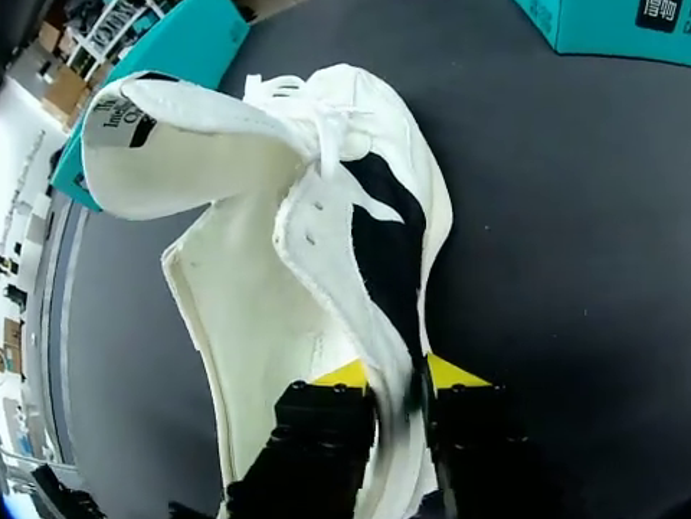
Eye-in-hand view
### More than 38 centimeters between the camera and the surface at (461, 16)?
No

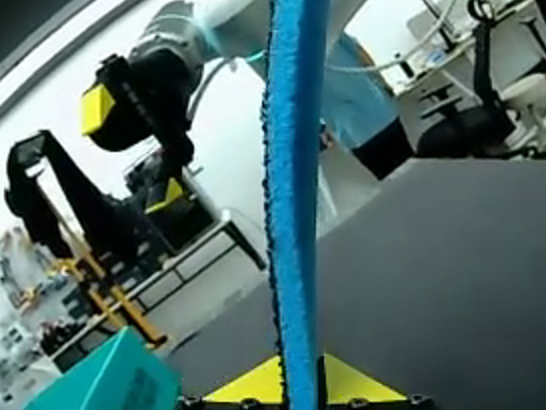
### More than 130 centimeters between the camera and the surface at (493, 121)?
Yes

